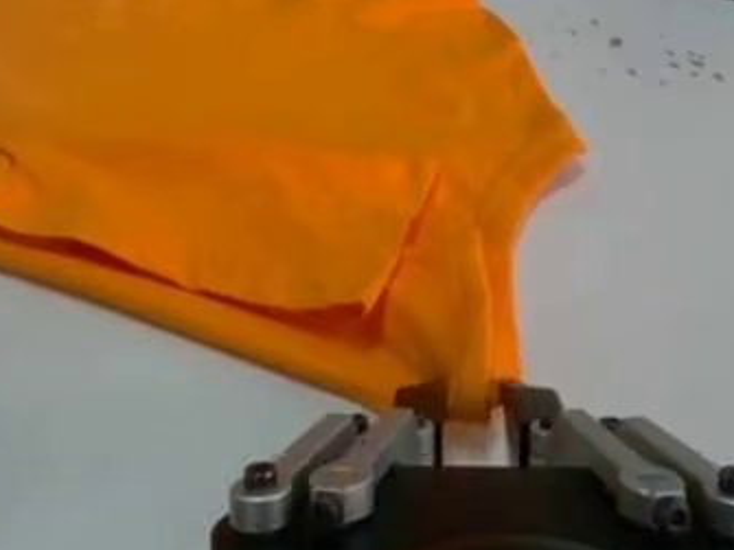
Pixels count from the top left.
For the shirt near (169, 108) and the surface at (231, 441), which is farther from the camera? the shirt near (169, 108)
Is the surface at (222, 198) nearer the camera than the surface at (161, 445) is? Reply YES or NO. NO
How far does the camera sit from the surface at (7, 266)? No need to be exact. approx. 26 centimetres
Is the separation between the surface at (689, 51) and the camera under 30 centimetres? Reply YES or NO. NO
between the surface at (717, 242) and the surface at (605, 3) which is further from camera the surface at (605, 3)
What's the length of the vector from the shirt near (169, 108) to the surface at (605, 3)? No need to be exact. approx. 34 centimetres
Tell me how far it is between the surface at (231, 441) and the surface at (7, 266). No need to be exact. approx. 11 centimetres
